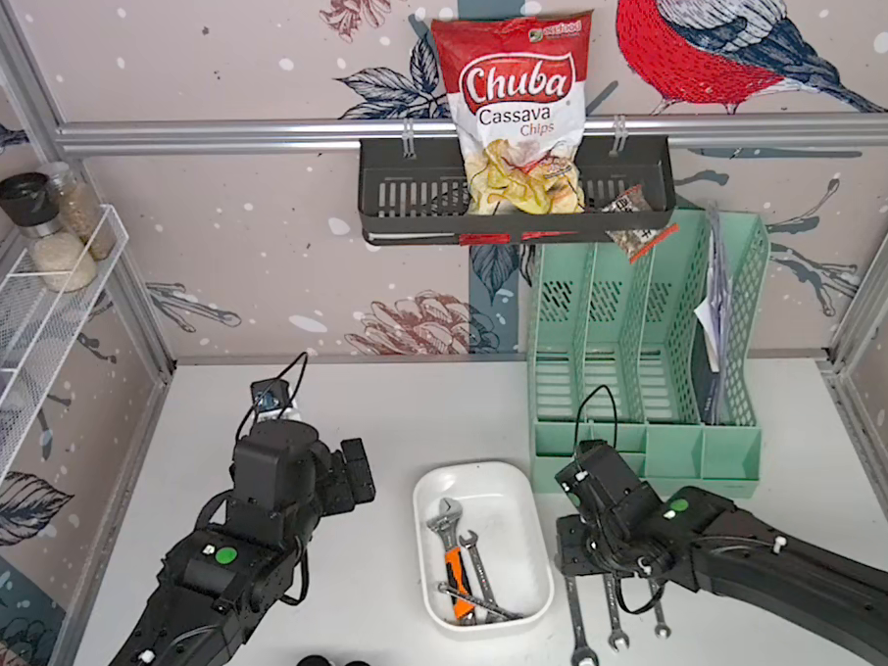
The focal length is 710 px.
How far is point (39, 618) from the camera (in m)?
0.930
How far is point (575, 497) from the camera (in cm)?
69.0
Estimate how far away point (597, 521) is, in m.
0.685
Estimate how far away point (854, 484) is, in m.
1.072
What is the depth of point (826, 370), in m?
1.246
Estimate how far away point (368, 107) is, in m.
0.963
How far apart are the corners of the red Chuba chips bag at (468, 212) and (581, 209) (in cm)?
14.4
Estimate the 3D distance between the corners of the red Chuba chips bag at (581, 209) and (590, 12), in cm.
21.7
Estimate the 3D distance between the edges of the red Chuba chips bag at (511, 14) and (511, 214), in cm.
22.0
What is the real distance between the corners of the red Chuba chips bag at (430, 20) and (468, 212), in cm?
21.7
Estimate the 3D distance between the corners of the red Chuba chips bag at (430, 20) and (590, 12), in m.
0.181
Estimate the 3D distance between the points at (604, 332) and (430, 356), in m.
0.308
